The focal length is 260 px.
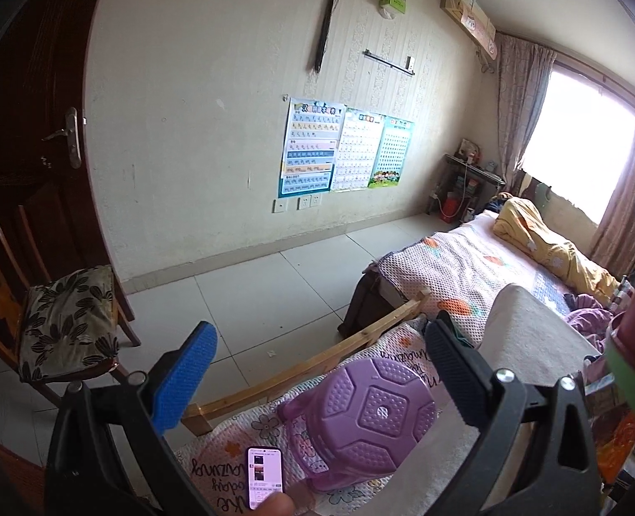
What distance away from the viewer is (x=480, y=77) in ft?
6.455

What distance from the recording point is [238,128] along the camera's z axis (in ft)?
3.540

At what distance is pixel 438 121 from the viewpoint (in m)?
1.978

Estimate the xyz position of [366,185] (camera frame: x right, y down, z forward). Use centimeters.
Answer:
(37.3, -55.5, 189.5)

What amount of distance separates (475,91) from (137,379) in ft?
10.973

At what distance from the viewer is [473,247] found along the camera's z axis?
122.0 cm

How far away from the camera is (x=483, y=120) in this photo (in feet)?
7.145

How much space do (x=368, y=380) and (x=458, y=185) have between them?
2843 millimetres

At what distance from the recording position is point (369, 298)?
107.6 cm

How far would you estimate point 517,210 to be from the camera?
4.578 ft

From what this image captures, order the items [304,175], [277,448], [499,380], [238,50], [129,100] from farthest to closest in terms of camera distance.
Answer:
[304,175]
[238,50]
[129,100]
[277,448]
[499,380]

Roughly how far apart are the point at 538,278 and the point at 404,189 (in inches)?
58.03

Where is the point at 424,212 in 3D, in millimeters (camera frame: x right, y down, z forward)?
(1224, -523, 2735)

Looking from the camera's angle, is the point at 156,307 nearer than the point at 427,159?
Yes

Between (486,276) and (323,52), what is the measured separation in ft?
4.568

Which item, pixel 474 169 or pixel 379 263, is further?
pixel 474 169

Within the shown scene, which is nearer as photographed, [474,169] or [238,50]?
[238,50]

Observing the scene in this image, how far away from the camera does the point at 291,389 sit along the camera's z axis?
578 mm

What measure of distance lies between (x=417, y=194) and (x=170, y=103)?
2.358 meters

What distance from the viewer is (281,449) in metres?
0.447

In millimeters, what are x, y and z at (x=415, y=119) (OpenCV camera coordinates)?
(805, -1135, 1782)

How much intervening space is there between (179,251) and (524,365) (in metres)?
1.464

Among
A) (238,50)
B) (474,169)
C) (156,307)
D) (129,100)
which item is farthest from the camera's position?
(474,169)
